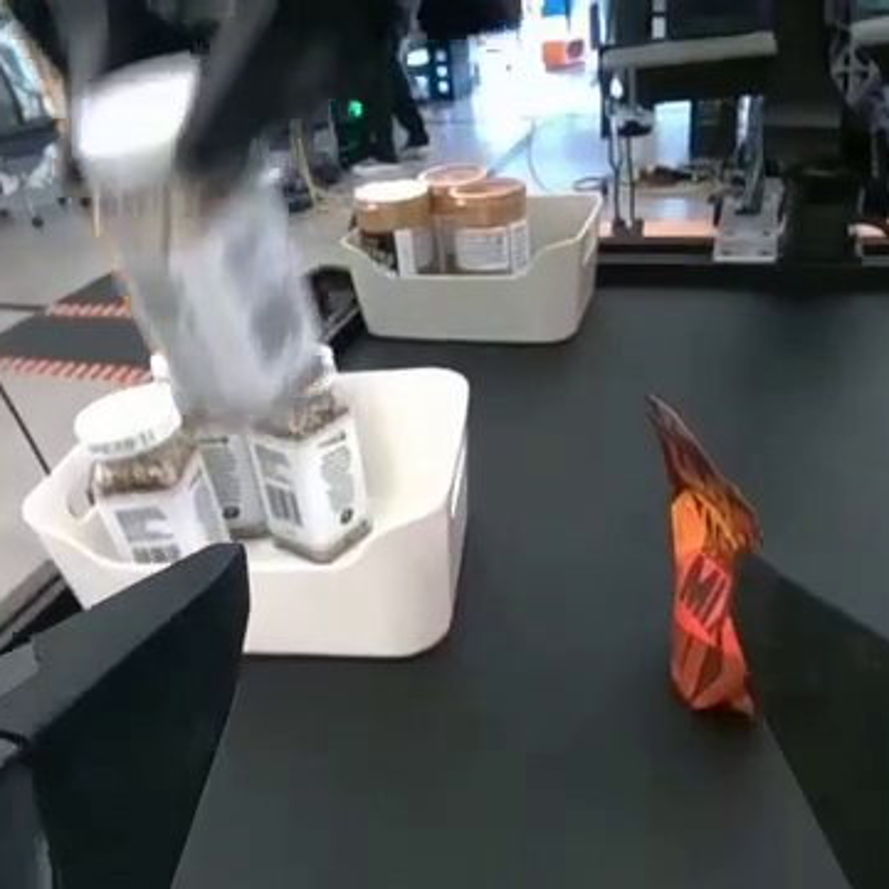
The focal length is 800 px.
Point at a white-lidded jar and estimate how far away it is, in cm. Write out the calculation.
Pixel: (151, 495)
Endpoints: (93, 497), (198, 454)
Apparent size = √((198 − 93)² + (497 − 454)²) = 113 px
Actual size ≈ 5.0 cm
Depth = focal length × actual size ÷ apparent size = 800 × 5.0 ÷ 113 = 35.4 cm
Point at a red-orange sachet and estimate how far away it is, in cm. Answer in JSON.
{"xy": [707, 650], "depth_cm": 30.3}
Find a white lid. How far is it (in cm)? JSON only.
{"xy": [129, 421], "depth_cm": 35.5}
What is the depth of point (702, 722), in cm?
31.5
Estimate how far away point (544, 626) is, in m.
0.37
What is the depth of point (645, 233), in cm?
77.6
